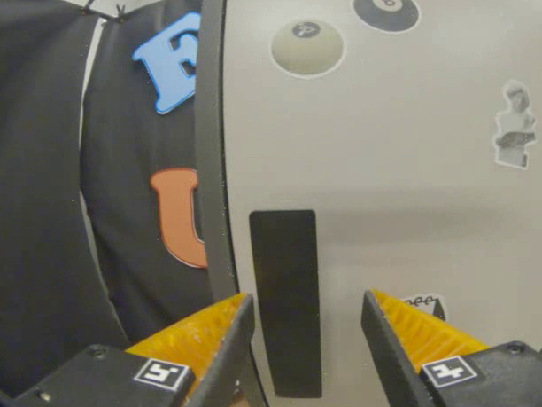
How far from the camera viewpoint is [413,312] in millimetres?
110

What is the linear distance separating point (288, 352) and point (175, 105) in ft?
3.025

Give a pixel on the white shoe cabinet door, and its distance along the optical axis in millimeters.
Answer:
(423, 198), 146 millimeters

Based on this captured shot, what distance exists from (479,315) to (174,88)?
1.023 meters

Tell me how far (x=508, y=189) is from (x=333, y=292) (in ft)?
0.433

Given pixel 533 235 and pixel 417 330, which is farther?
pixel 533 235

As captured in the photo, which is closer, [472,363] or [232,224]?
[472,363]

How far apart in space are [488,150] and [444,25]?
0.322 feet

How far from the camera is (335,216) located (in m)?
0.157

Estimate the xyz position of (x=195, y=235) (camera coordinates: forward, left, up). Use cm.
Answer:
(86.1, 23.2, -11.2)

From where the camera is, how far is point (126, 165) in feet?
3.034

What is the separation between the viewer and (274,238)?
0.163m

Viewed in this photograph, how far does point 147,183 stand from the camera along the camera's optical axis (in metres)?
0.903

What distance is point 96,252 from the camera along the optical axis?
96.8 cm

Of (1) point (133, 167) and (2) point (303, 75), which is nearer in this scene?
(2) point (303, 75)

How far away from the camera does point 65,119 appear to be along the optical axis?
32.69 inches

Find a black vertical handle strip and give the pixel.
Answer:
(287, 301)

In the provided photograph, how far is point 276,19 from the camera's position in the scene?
14.7 cm

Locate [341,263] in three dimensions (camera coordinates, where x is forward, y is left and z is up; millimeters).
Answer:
(160, -40, -40)
